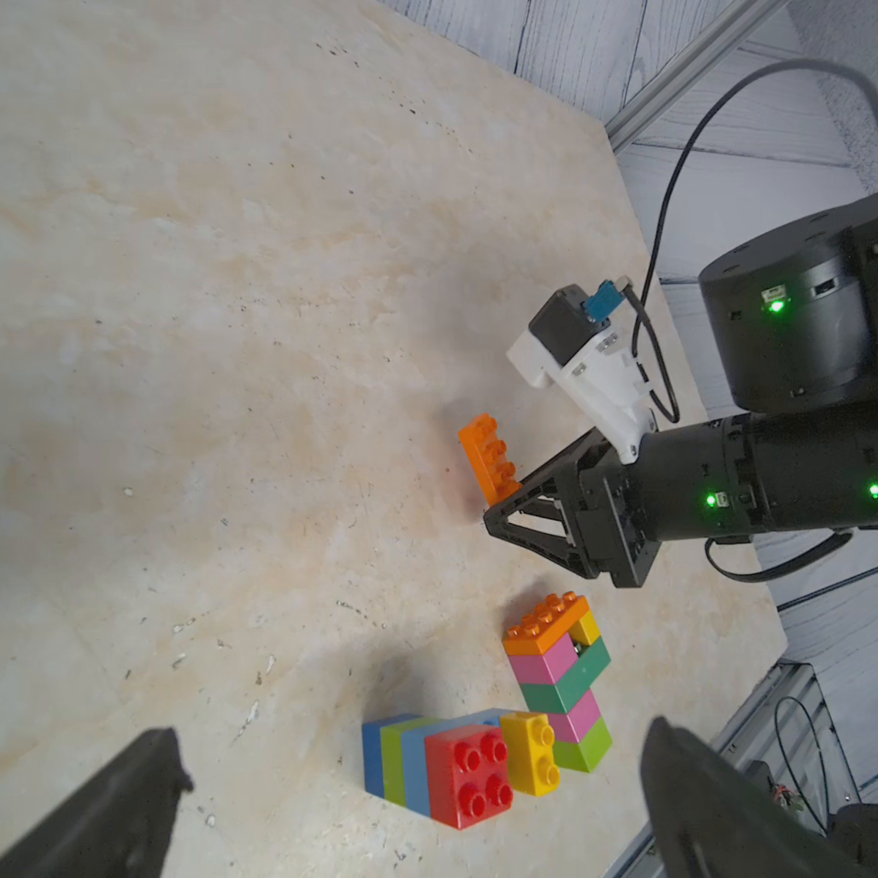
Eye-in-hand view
Query: In the photo, does the long orange lego brick at (557, 613) appear to the left of the hand? (Y/N)
Result: N
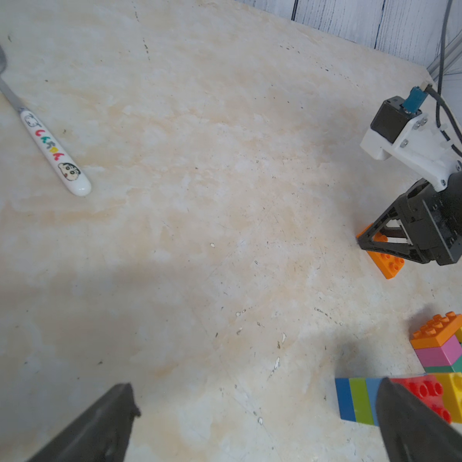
Query: In the photo, does the long orange lego brick at (442, 326) appear to the left of the hand? (Y/N)
Result: N
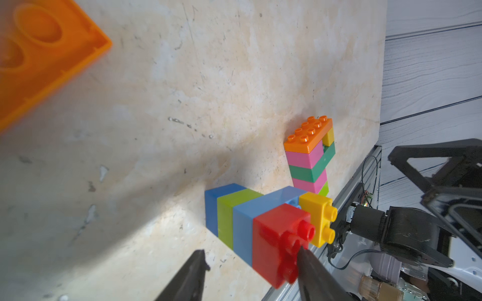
Query: In the photo, does the orange brick at (302, 142) appear to the left of the hand? (Y/N)
Result: N
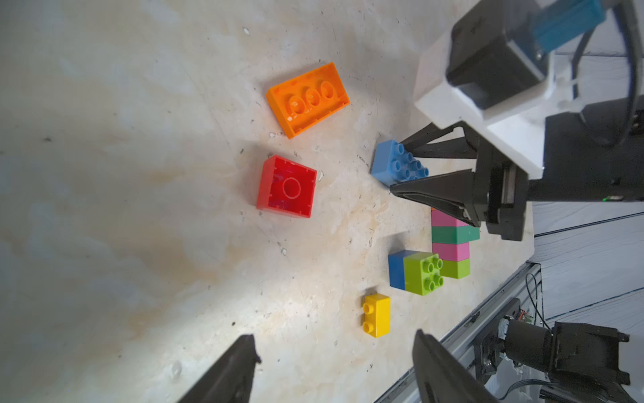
Query: In the photo, does the yellow brick at (376, 307) appear to the left of the hand? (Y/N)
Result: N
